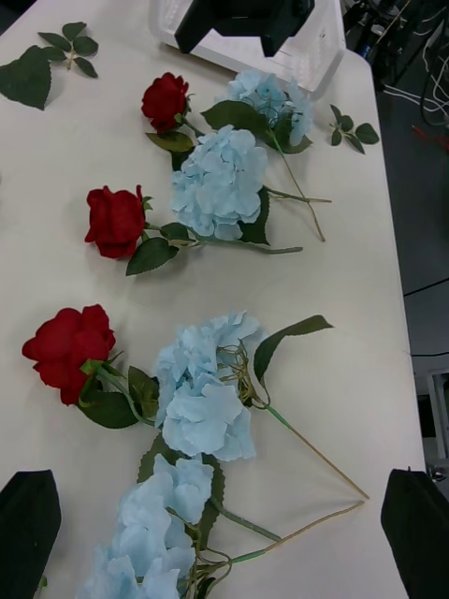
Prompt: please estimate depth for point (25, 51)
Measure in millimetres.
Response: 537 millimetres

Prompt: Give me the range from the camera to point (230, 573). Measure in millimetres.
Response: 336 millimetres

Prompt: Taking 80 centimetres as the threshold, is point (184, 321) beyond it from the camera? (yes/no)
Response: No

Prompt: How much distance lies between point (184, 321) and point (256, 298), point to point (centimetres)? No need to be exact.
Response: 11 centimetres

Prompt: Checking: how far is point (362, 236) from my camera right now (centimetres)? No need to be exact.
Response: 62 centimetres

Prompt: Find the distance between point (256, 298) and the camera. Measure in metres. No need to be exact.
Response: 0.49 metres

